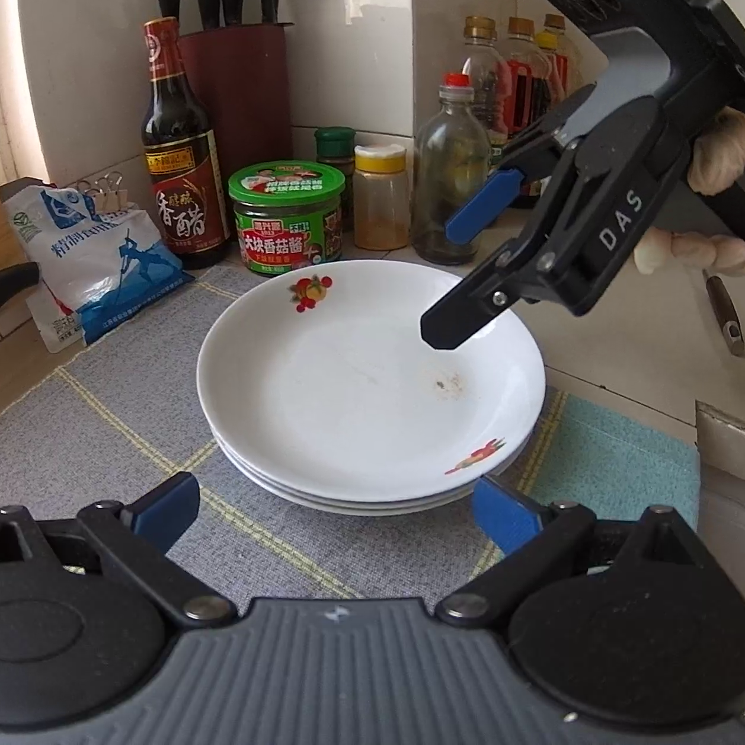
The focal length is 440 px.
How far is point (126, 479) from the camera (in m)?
0.226
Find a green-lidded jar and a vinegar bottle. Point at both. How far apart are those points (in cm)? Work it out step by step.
Green-lidded jar: at (287, 224), depth ≈ 34.9 cm
Vinegar bottle: at (182, 176), depth ≈ 34.6 cm
Offset across the image ≈ 10.8 cm
Depth offset = 34.9 − 34.6 = 0.3 cm
Distance = √(offset across the image² + depth offset²) = √(10.8² + 0.3²) = 10.8 cm
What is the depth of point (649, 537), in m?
0.070
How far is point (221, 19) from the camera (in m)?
0.363
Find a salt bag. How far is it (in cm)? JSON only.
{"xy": [99, 259], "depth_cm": 31.9}
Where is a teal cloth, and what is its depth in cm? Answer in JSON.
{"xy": [608, 449], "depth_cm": 22.4}
